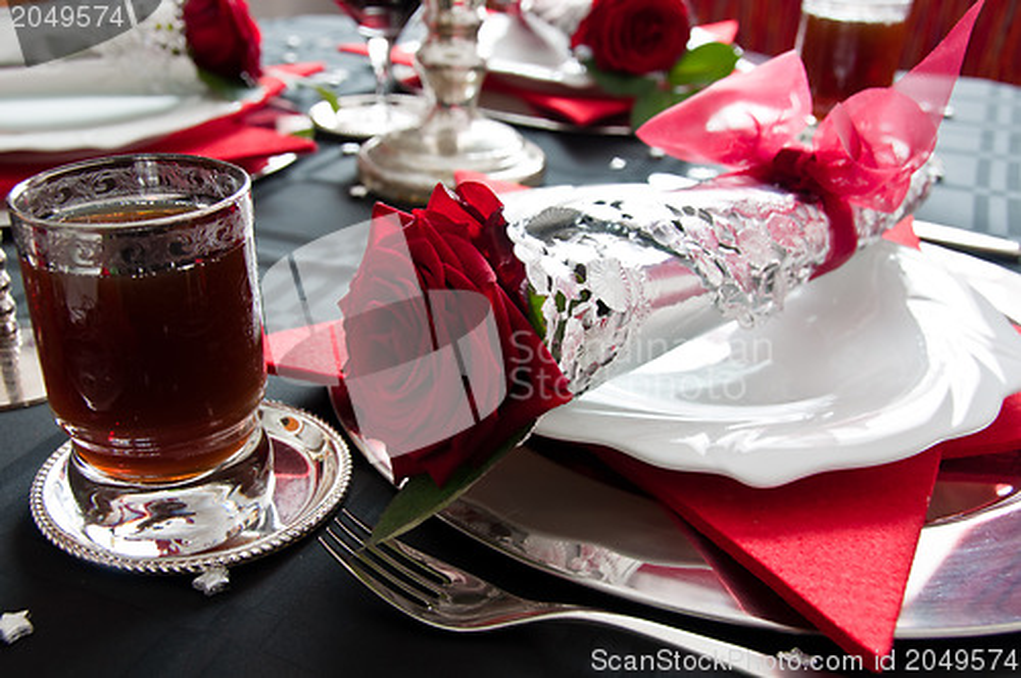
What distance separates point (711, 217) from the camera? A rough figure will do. 45 cm.
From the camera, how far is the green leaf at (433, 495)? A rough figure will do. 36 cm.
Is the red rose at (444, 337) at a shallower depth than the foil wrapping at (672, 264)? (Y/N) Y.
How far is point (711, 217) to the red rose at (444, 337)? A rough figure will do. 13 cm.
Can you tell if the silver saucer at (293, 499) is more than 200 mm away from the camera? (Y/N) Y.
